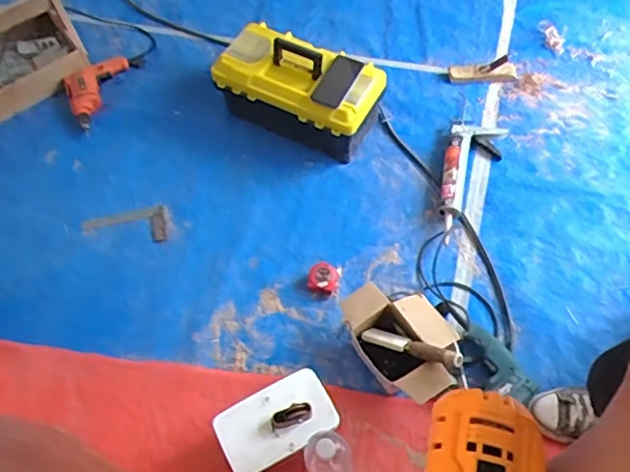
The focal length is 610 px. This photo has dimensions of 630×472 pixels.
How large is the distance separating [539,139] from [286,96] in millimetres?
636

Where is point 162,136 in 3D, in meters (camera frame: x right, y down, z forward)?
(-0.383, -0.249, 1.522)

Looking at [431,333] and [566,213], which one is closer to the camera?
[431,333]

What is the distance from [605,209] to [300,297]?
2.410ft

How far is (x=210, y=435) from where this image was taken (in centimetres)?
119.9

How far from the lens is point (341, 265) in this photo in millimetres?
1392

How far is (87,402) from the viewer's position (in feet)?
3.983

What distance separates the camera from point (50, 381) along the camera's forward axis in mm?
1229

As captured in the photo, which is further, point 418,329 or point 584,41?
point 584,41

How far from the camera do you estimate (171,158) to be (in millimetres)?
1494

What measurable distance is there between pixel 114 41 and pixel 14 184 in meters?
0.500

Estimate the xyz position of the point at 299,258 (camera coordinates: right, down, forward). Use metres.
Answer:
(-0.037, 0.053, 1.404)

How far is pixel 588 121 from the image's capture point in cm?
153.0

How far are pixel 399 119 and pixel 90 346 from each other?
931 mm

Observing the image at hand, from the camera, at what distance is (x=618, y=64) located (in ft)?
5.241

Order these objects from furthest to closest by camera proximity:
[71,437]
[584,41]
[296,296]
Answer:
[584,41] > [296,296] > [71,437]

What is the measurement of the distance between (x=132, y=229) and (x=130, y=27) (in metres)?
0.615

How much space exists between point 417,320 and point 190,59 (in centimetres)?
95.5

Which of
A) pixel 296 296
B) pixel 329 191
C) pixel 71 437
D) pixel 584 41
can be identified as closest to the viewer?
pixel 71 437

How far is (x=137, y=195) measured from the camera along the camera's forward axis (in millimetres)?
1454

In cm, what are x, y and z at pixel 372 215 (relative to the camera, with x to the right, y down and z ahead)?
(13.7, -5.0, 144.5)

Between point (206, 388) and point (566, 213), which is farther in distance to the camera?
point (566, 213)

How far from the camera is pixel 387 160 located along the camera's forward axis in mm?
1524
